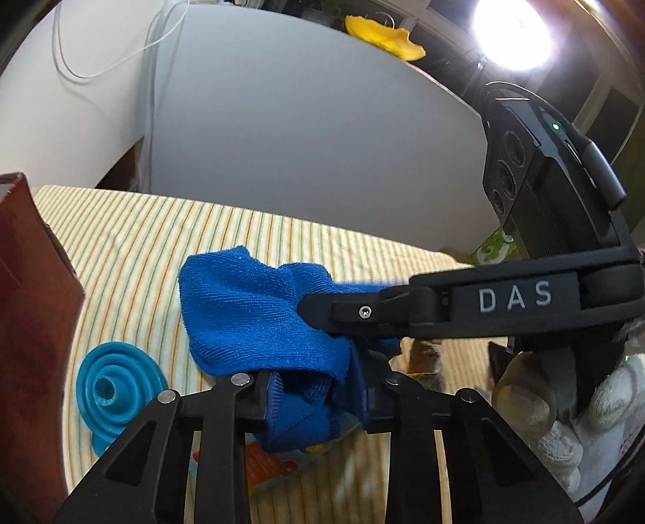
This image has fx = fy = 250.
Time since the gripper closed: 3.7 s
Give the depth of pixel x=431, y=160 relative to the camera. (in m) 0.545
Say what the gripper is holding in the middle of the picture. It is a crumpled cloth.
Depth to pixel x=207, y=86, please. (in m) 0.369
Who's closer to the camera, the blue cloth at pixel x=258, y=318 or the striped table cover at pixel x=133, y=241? blue cloth
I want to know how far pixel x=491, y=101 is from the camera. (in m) 0.075
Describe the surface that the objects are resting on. A table with a striped cloth
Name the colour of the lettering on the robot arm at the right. White
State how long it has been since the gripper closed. 3.7 s
